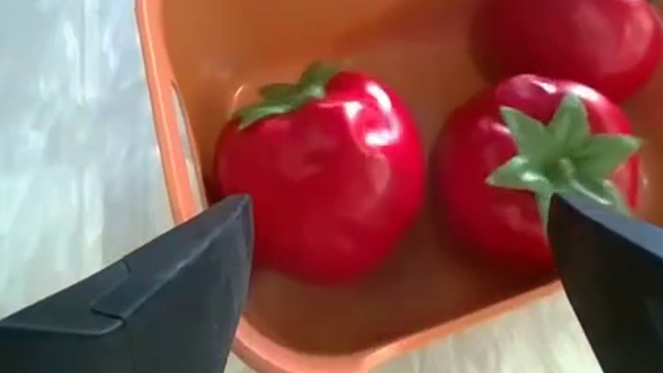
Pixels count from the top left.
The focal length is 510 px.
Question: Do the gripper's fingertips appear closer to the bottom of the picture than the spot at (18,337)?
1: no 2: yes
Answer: 1

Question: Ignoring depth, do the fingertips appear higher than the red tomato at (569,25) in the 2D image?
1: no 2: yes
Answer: 1

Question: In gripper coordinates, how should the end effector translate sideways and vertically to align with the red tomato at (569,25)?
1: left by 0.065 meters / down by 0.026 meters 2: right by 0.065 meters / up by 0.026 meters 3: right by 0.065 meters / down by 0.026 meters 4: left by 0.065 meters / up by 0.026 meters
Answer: 2

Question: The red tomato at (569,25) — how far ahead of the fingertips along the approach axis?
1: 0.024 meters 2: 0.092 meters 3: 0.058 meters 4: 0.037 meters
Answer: 2

